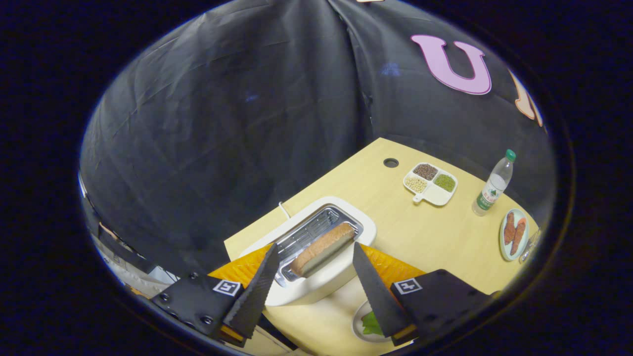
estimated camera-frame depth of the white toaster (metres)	0.150
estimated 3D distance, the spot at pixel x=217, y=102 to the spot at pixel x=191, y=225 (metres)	0.689
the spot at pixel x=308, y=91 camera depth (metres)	0.581
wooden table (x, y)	x=421, y=232
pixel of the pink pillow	pink pillow not found
